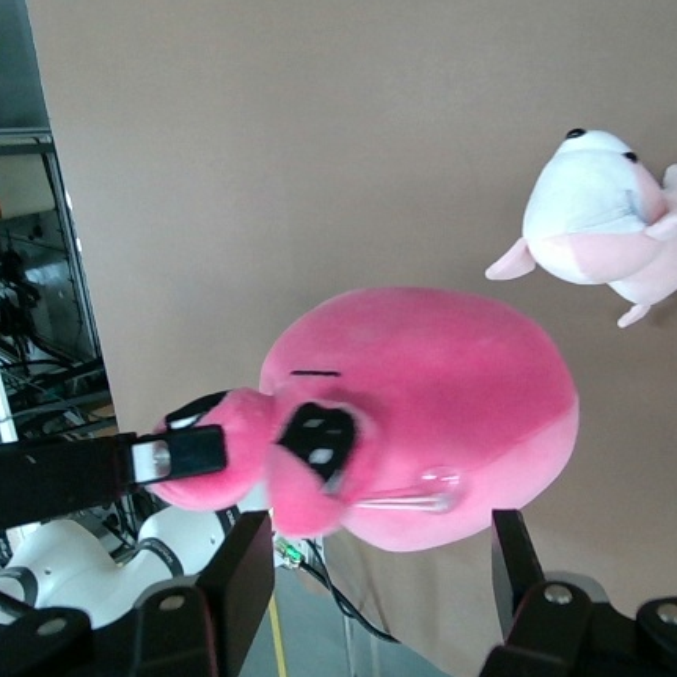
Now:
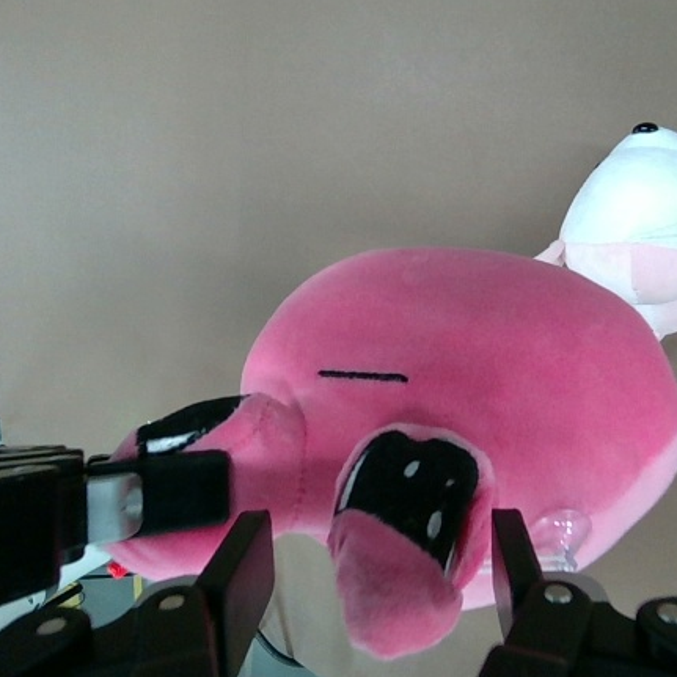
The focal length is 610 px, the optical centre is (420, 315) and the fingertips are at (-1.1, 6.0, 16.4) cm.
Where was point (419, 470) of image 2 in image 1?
[321, 425]
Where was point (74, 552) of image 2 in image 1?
[130, 485]
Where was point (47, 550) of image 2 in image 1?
[112, 482]
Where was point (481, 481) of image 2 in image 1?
[360, 435]
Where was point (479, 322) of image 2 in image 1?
[394, 337]
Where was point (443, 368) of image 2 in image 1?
[364, 367]
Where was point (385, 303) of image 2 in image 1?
[338, 326]
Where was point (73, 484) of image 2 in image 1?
[124, 447]
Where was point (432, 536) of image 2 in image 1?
[321, 462]
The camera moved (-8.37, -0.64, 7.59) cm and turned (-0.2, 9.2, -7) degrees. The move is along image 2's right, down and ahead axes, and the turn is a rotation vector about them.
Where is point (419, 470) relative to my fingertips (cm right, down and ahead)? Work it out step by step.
In image 1: (321, 425)
Lens distortion: small
With the camera's turn undone = (321, 425) rotated by (0.2, -9.2, 7) degrees = (204, 408)
Disparity in x = 204 - 419 = -215 px
Pixels from centre = 204 - 420 = -216 px
Depth = (focal length · move right - pixels from centre · move ahead) / disparity = (610 · (-8.37) - (-216) · 7.59) / (-215) = (-5105.7 - (-1639.44)) / (-215) = -3466.26 / (-215) = 16.1 cm
Right of the camera = (x - centre x) · depth / focal length = (419 - 420) · 16.1 / 610 = 0.0 cm
Down from the camera = (y - centre y) · depth / focal length = (470 - 315) · 16.1 / 610 = 4.1 cm
From the fingertips = (right, down, depth) - fingertips = (0.0, 4.1, 16.1) - (-1.1, 6.0, 16.4) = (1.1, -1.9, -0.3) cm
Between the fingers? no
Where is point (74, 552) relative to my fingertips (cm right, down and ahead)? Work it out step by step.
In image 1: (130, 485)
Lens distortion: small
With the camera's turn undone = (130, 485) rotated by (0.2, -9.2, 7) degrees = (-22, 453)
Disparity in y = 453 - 552 = -99 px
Pixels from centre = 453 - 315 = 138 px
Depth = (focal length · move down - pixels from centre · move ahead) / disparity = (610 · (-0.64) - 138 · 7.59) / (-99) = (-390.4 - 1047.42) / (-99) = -1437.82 / (-99) = 14.5 cm
Right of the camera = (x - centre x) · depth / focal length = (74 - 420) · 14.5 / 610 = -8.2 cm
Down from the camera = (y - centre y) · depth / focal length = (552 - 315) · 14.5 / 610 = 5.6 cm
From the fingertips = (right, down, depth) - fingertips = (-8.2, 5.6, 14.5) - (-1.1, 6.0, 16.4) = (-7.1, -0.4, -1.9) cm
Between the fingers? no
